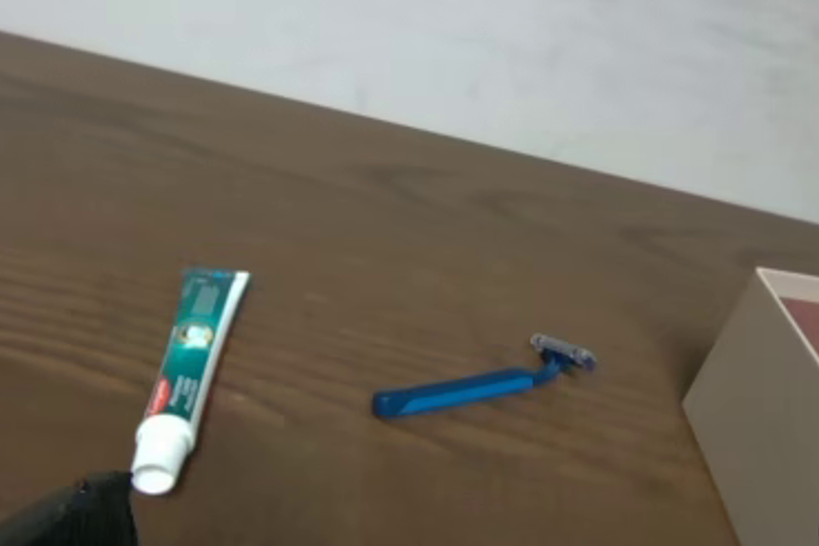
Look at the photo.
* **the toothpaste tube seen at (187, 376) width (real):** 22 mm
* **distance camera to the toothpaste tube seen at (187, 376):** 295 mm
